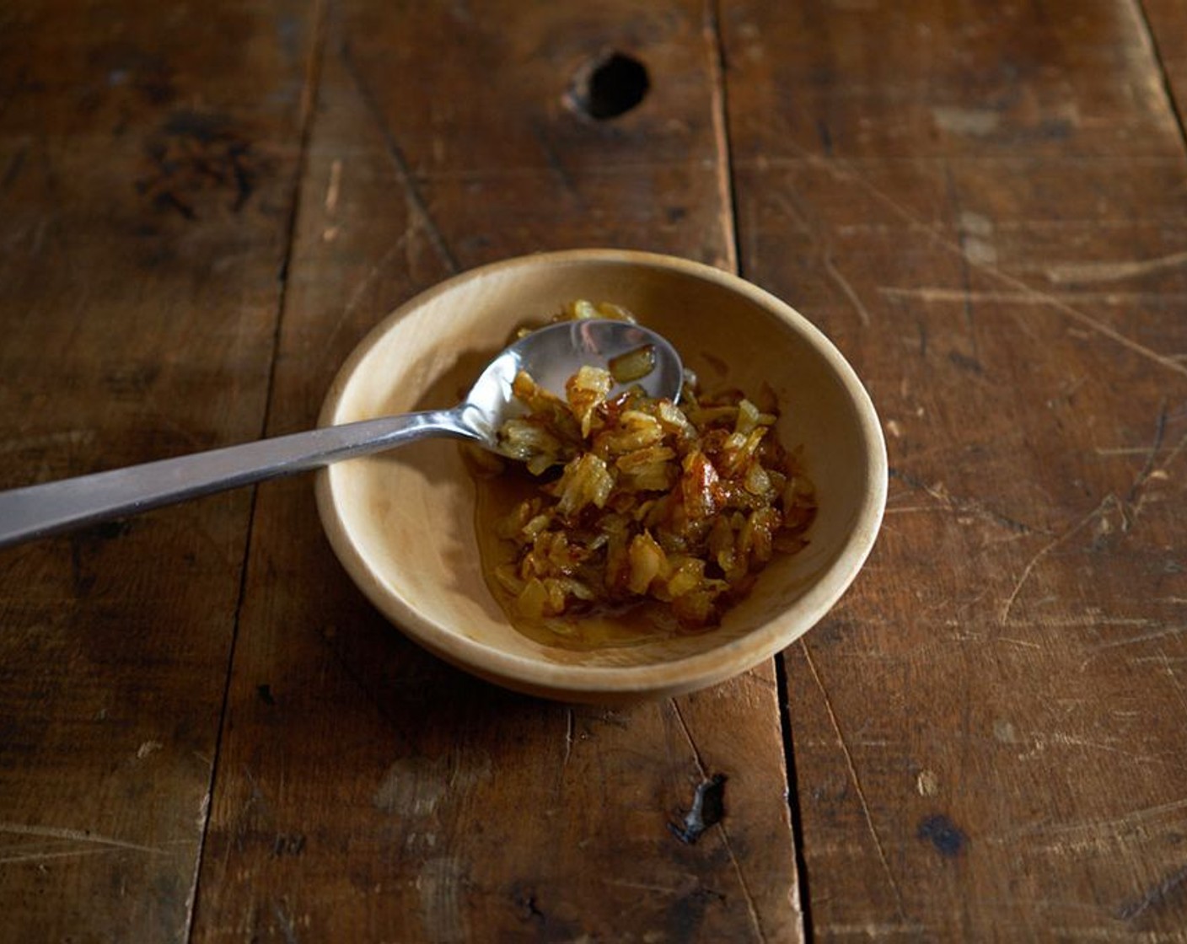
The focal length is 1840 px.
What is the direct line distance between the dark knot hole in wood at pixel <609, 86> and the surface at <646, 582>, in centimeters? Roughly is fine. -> It comes to 21 cm.
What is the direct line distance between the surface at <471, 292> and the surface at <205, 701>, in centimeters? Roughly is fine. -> It comes to 11 cm.
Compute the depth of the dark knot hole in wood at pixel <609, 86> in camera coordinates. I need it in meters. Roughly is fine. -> It's about 0.55 m away.
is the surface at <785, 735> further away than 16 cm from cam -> yes
